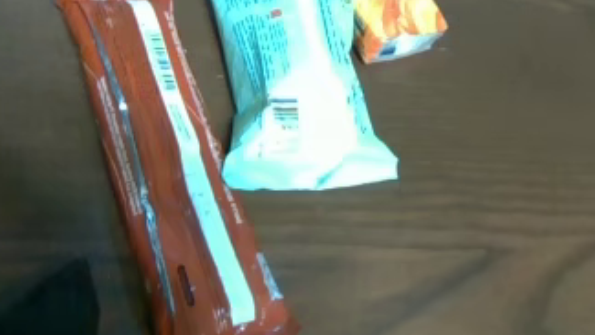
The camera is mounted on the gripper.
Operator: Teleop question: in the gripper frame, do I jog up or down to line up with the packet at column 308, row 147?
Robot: down
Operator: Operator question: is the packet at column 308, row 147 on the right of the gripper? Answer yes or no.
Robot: no
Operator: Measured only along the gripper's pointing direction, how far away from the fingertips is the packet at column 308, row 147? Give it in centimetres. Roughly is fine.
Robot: 14 cm
